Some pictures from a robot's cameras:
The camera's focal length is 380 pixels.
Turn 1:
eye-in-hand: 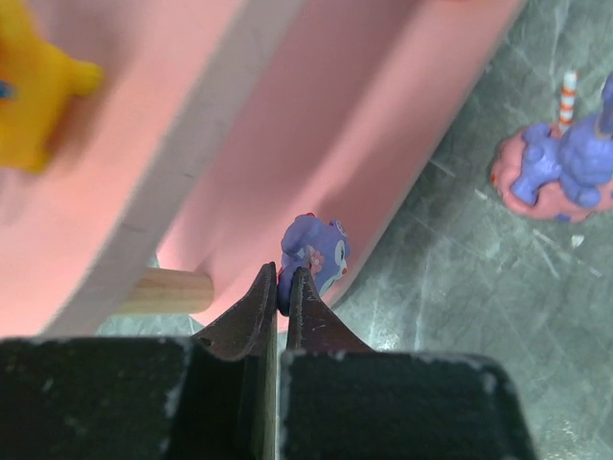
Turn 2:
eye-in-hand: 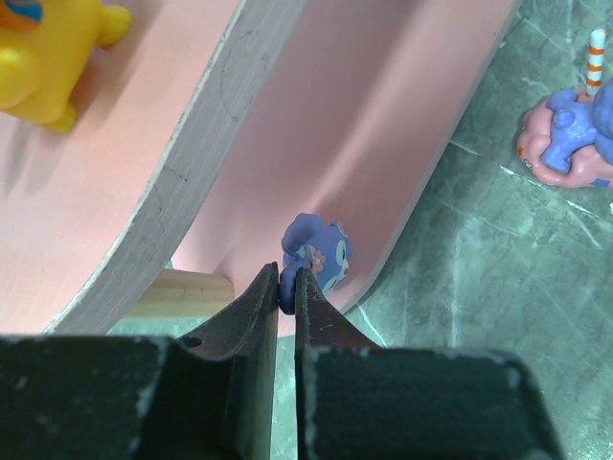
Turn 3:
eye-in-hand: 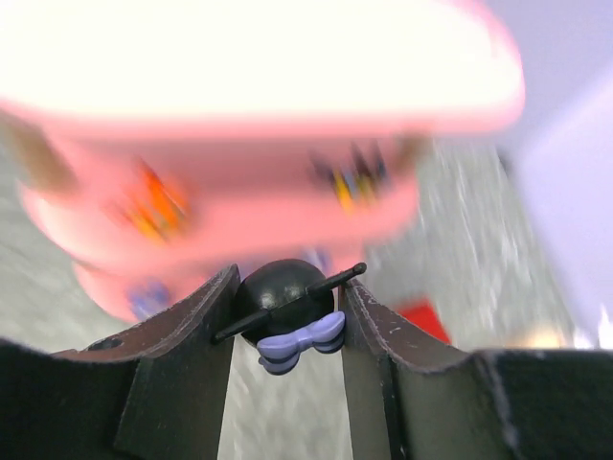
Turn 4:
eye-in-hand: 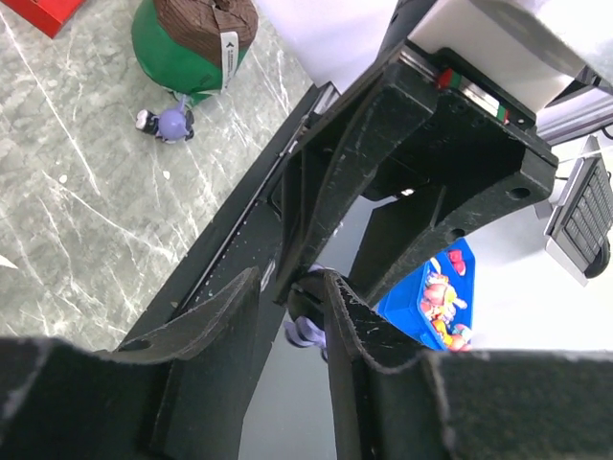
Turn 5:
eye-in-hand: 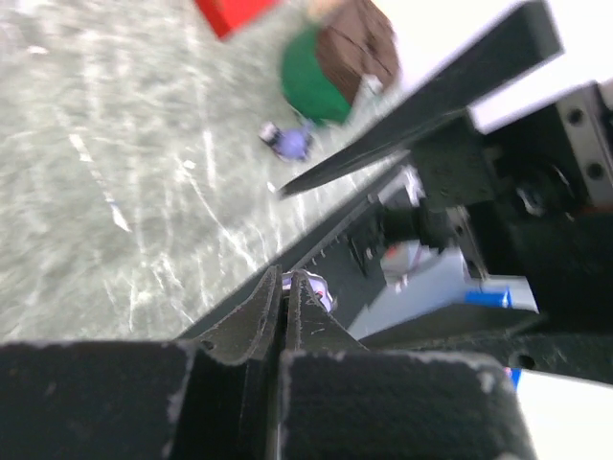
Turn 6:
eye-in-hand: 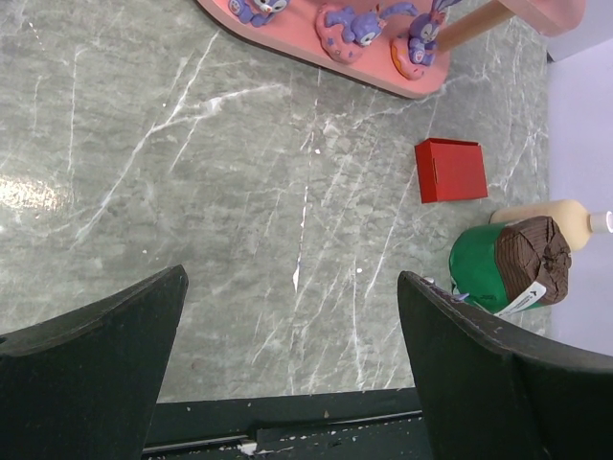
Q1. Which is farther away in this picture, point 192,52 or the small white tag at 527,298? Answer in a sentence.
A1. Of point 192,52 and the small white tag at 527,298, the one with the larger depth is the small white tag at 527,298.

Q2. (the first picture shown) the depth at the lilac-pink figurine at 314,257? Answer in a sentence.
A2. Along the camera's viewing axis, the lilac-pink figurine at 314,257 is 16.0 cm out.

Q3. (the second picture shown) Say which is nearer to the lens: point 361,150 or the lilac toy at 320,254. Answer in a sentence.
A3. Weighing point 361,150 against the lilac toy at 320,254 for camera distance, the nearer is the lilac toy at 320,254.

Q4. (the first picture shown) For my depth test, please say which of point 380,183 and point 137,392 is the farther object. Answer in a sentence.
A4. Out of point 380,183 and point 137,392, the one further from the camera is point 380,183.

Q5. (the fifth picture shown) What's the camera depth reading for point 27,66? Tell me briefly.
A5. The camera is separated from point 27,66 by 27.5 cm.

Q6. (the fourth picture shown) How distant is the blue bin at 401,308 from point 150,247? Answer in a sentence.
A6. The actual distance between point 150,247 and the blue bin at 401,308 is close to 42.2 cm.

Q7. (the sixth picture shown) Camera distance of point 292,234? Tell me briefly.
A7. The camera is separated from point 292,234 by 38.3 cm.

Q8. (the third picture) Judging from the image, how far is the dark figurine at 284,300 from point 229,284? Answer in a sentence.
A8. The real-world distance between the dark figurine at 284,300 and point 229,284 is approximately 2.0 cm.

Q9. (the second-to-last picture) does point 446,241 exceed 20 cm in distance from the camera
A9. yep

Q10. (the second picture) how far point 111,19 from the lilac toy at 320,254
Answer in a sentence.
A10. The segment joining point 111,19 and the lilac toy at 320,254 has a length of 11.3 cm.

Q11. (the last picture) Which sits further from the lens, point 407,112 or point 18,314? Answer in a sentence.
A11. Seen from the camera, of point 18,314 and point 407,112 the further one is point 407,112.

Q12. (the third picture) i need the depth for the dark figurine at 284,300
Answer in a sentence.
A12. The image puts the dark figurine at 284,300 at a depth of 12.7 cm.

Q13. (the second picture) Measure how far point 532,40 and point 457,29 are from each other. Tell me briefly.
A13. The distance separating point 532,40 and point 457,29 is roughly 5.0 cm.

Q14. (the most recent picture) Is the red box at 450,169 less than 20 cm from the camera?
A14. nope

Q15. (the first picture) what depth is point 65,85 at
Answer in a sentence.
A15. As far as I can tell, point 65,85 is 8.7 cm from the camera.

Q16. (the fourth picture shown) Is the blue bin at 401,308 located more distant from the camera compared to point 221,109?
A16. yep

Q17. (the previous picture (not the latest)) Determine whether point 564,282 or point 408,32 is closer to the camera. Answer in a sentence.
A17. Of point 564,282 and point 408,32, the camera is closer to point 564,282.

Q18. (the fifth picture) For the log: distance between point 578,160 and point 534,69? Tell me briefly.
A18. distance from point 578,160 to point 534,69 is roughly 3.9 cm

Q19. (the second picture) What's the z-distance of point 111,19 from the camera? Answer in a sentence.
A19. Relative to the camera, point 111,19 sits at a depth of 8.2 cm.

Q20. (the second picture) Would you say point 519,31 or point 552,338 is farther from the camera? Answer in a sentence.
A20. Checking point 519,31 against point 552,338, the farther from the camera turns out to be point 519,31.

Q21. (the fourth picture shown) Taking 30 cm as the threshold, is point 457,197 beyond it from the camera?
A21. nope

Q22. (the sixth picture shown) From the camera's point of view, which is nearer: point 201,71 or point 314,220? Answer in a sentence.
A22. Weighing point 201,71 against point 314,220 for camera distance, the nearer is point 201,71.

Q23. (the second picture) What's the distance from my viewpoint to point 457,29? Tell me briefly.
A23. The camera is separated from point 457,29 by 22.4 cm.

